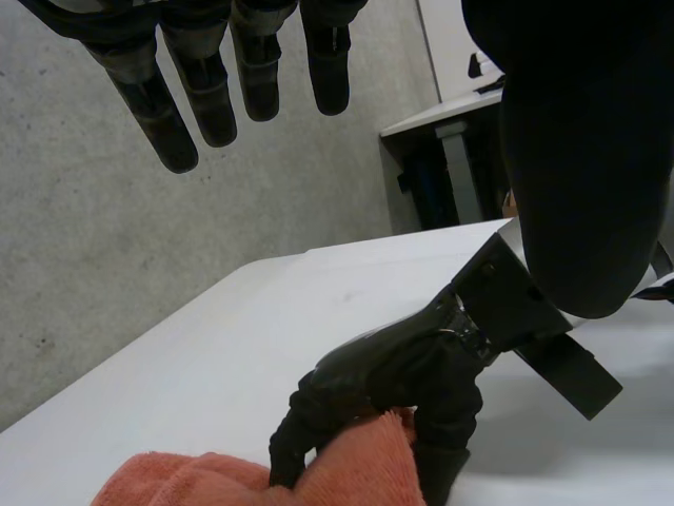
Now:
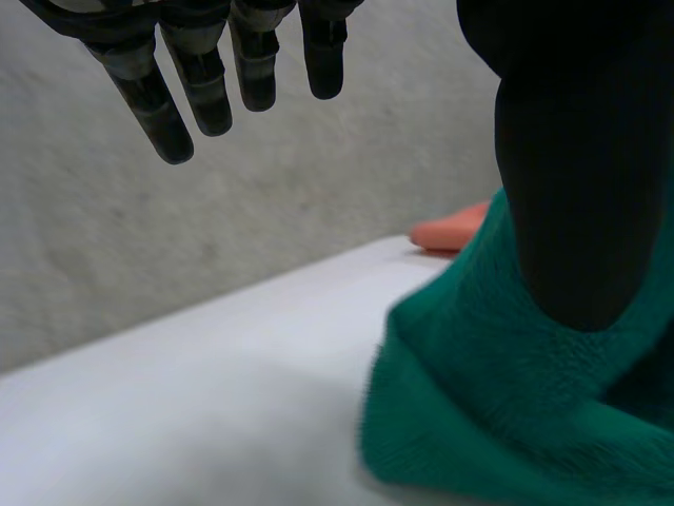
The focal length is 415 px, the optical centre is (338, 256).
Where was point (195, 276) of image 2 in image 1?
[34, 374]
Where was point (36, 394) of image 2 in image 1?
out of view
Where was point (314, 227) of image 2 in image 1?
[161, 281]
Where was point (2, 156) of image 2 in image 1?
out of view
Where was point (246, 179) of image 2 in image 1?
[71, 258]
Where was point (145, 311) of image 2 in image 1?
out of view
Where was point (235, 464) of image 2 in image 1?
out of view
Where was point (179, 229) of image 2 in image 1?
[1, 334]
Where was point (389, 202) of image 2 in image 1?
[236, 232]
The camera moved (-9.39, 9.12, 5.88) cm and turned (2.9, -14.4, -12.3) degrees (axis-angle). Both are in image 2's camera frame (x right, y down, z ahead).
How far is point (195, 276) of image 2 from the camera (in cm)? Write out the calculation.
In image 1: (34, 374)
Lens distortion: small
With the camera's turn undone = (34, 374) rotated by (-2.9, 14.4, 12.3) degrees = (152, 330)
Parallax in y = 330 - 276 = 54 px
Pixels from centre = 330 - 256 = 74 px
Depth = (focal length * move down - pixels from centre * move ahead) / parallax = (415 * 9.12 - 74 * 5.88) / 54 = (3784.8 - 435.12) / 54 = 3349.68 / 54 = 62.0 cm
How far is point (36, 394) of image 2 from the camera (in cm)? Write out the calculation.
In image 1: out of view, so can't triangulate
Depth by eye: about 37.8 cm
